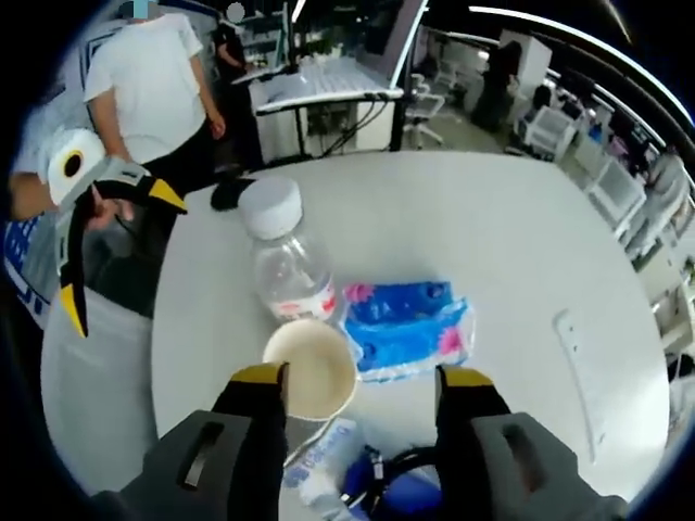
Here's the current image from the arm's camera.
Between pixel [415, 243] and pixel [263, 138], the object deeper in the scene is pixel [263, 138].
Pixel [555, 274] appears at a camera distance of 11.6 inches.
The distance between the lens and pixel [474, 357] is 8.8 inches.
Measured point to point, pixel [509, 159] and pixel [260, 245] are 28.0 inches apart.
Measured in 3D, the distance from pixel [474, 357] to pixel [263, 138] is 70.5 inches.
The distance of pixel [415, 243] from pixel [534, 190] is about 16.5 inches.
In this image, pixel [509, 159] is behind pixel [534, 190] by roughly 3.3 inches.
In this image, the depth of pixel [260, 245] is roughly 4.6 inches.
